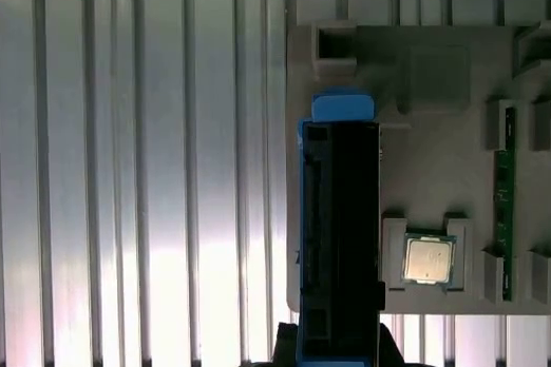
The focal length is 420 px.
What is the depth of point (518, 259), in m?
0.32
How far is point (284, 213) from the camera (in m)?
0.32
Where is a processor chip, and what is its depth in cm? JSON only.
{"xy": [428, 265], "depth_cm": 30.3}
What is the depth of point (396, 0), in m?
0.32
